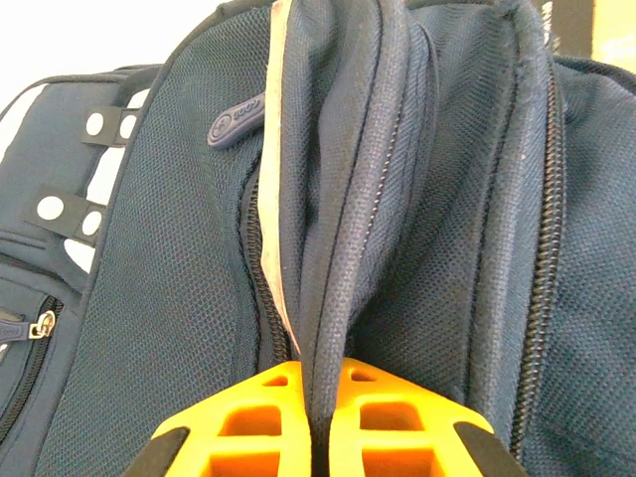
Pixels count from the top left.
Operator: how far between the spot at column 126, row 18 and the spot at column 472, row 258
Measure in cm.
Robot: 48.1 centimetres
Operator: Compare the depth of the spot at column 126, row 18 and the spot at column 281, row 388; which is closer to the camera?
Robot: the spot at column 281, row 388
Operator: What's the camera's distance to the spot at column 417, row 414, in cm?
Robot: 6.6 centimetres
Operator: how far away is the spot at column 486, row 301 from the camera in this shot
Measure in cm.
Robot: 7.3 centimetres
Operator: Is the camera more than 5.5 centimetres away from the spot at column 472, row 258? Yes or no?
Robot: yes
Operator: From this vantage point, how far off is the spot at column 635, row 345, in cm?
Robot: 9.2 centimetres
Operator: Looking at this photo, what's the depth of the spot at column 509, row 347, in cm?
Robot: 7.5 centimetres
